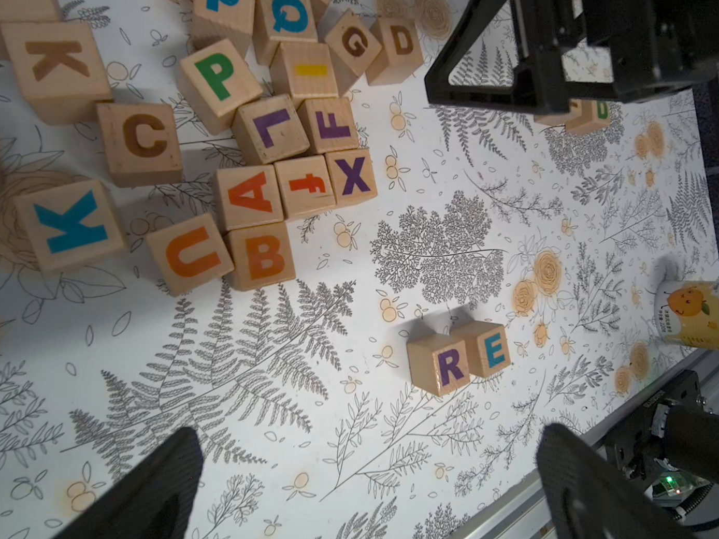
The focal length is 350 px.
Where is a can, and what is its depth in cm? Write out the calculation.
Pixel: (704, 320)
Edge pixels: (702, 348), (703, 282)
Span in pixels = √((703 − 702)² + (348 − 282)²) = 66 px
Physical span ≈ 7.0 cm
Depth = focal length × physical span ÷ span in pixels = 350 × 7.0 ÷ 66 = 37.1 cm
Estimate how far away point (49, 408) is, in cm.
16.0
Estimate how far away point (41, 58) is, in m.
0.145
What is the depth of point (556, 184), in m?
0.354
